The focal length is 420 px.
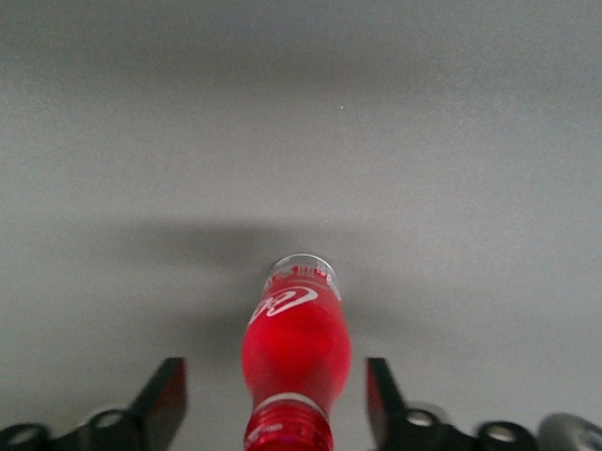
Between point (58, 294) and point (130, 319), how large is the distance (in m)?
0.055

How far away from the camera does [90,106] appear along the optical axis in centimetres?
28.0

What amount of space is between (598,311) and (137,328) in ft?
1.094

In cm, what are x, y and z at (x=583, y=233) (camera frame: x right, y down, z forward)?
(19.6, 0.6, 28.8)

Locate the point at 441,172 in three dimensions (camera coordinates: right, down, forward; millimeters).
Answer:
(96, -36, 284)

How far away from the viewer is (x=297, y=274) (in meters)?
0.239

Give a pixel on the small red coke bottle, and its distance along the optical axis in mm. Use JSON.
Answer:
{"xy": [293, 381], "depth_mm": 141}

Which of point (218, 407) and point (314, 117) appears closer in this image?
point (314, 117)

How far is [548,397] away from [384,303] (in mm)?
144

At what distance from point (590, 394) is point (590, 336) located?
0.150ft

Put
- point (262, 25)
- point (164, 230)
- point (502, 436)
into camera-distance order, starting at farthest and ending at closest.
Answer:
1. point (164, 230)
2. point (262, 25)
3. point (502, 436)

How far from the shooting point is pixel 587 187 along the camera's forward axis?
284mm

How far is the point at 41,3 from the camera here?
271 mm

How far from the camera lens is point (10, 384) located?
1.017 feet

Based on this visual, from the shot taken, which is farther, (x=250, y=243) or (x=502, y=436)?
(x=250, y=243)

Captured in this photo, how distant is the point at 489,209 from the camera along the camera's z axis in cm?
28.7

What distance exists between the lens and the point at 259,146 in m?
0.283

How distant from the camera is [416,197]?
0.286 metres
